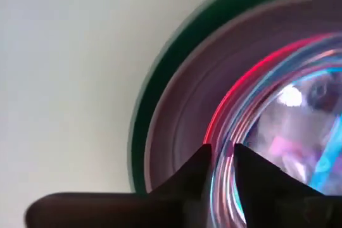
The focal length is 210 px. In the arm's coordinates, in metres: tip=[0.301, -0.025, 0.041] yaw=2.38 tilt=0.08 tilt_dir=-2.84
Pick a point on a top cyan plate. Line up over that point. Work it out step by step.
Top cyan plate: at (327, 139)
Going straight down, the gripper lands at: (216, 134)
Gap right in the image ≈ 0.079 m
Gap up in the image ≈ -0.008 m
Image right, in the arm's axes = (cos(yaw), sin(yaw)) = (cos(2.38), sin(2.38)) = (-0.724, 0.690)
Image up, in the arm's axes = (-sin(yaw), cos(yaw)) = (-0.690, -0.724)
Move = gap right · image right + gap up · image up = 0.079 · (-0.724, 0.690) + (-0.008) · (-0.690, -0.724) = (-0.052, 0.060) m
Target = tip + move = (0.301, -0.025) + (-0.052, 0.060) = (0.249, 0.035) m
Length of the move = √((-0.052)² + 0.060²) = 0.079 m
Lined up already (within 0.02 m)? 0.079 ≥ 0.02, so no
